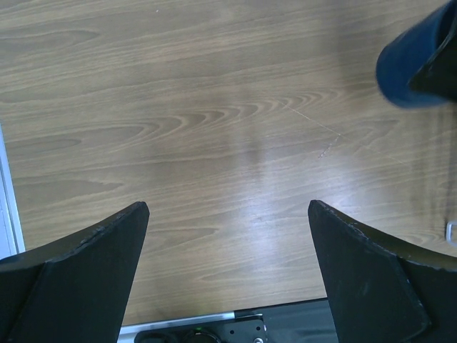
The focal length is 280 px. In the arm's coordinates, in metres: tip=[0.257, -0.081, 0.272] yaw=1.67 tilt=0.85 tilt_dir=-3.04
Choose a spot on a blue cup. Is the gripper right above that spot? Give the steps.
Blue cup: pixel (402, 58)
Spot straight below the gripper: (231, 177)
Gap right in the picture ≈ 0.167 m
Gap up in the picture ≈ 0.119 m
Picture right, in the arm's axes = (cos(yaw), sin(yaw)) = (cos(1.67), sin(1.67)) = (-0.099, 0.995)
Picture up, in the arm's axes = (-sin(yaw), cos(yaw)) = (-0.995, -0.099)
Move = gap right * picture right + gap up * picture up = 0.167 * (-0.099, 0.995) + 0.119 * (-0.995, -0.099) = (-0.135, 0.154) m
Goal = tip + move = (0.257, -0.081) + (-0.135, 0.154) = (0.122, 0.073) m
Distance to move = sqrt((-0.135)^2 + 0.154^2) = 0.205 m
Lined up (within 0.02 m)? 0.205 >= 0.02, so no
